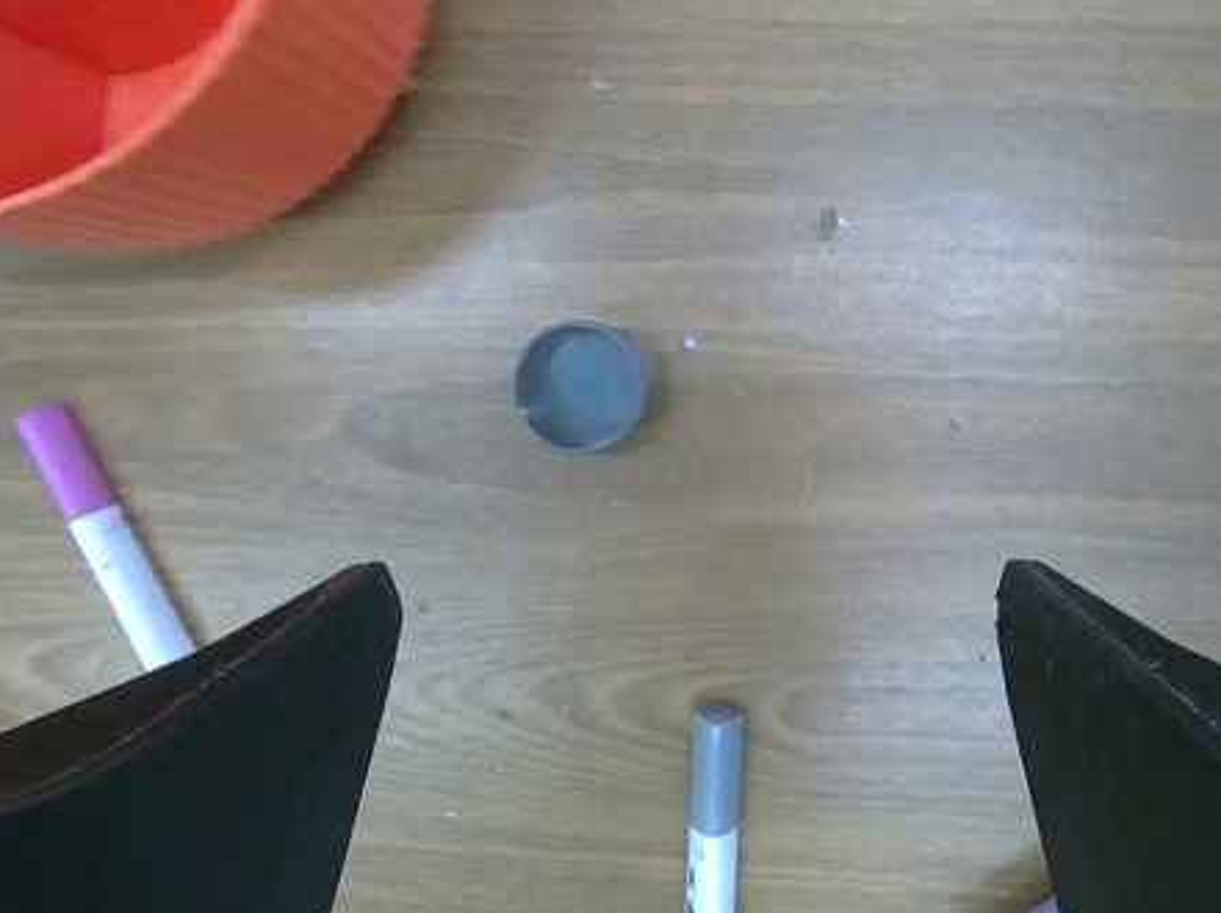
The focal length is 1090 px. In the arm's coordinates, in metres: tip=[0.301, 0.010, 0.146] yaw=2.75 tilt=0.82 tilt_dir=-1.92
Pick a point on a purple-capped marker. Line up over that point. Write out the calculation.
Purple-capped marker: pixel (53, 438)
Going straight down, the gripper lands at: (738, 496)
Offset right in the image: about -0.176 m
Offset up in the image: about 0.017 m
Image right, in the arm's axes = (cos(yaw), sin(yaw)) = (cos(2.75), sin(2.75)) = (-0.924, 0.382)
Image up, in the arm's axes = (-sin(yaw), cos(yaw)) = (-0.382, -0.924)
Move = offset right * image right + offset up * image up = -0.176 * (-0.924, 0.382) + 0.017 * (-0.382, -0.924) = (0.156, -0.083) m
Goal = tip + move = (0.301, 0.010) + (0.156, -0.083) = (0.457, -0.073) m
Distance to move = sqrt(0.156^2 + (-0.083)^2) = 0.177 m
Lined up to begin with (within 0.02 m)? 0.177 >= 0.02, so no
